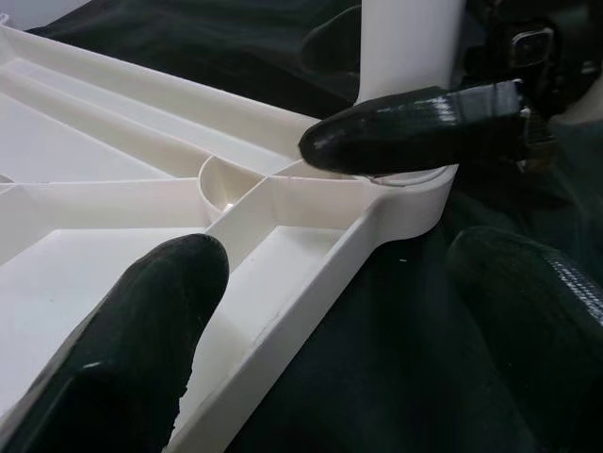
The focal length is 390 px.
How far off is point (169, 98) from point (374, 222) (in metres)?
0.180

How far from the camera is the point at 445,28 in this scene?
0.122 m

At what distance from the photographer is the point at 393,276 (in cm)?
17.7

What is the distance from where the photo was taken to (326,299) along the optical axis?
141 millimetres

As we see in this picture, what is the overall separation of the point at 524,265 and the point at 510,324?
1.2 centimetres

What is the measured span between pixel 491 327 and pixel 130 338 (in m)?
0.071

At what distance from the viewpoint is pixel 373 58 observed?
13.2 centimetres

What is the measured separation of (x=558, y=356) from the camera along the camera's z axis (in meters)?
0.063

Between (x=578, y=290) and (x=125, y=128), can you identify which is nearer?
(x=578, y=290)

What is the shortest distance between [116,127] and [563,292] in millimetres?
261

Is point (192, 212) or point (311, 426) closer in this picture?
point (311, 426)

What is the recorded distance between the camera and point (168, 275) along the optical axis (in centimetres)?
7.3

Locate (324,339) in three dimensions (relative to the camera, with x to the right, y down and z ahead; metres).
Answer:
(0.007, 0.046, 0.155)

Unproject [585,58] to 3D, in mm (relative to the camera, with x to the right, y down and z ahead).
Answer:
(89, -53, 122)

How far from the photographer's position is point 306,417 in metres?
0.133

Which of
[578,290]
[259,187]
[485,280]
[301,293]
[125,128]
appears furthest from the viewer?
[125,128]

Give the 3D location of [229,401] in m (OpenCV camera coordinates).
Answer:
(-0.020, 0.046, 0.100)

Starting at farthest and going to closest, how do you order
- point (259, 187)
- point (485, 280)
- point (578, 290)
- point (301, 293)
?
1. point (259, 187)
2. point (301, 293)
3. point (485, 280)
4. point (578, 290)

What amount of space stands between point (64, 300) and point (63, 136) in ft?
0.534

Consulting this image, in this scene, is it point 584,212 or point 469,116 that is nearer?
point 469,116

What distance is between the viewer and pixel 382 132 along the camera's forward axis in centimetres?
11.2

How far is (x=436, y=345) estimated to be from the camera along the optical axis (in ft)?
0.510

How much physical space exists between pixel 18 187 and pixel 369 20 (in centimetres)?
16.5
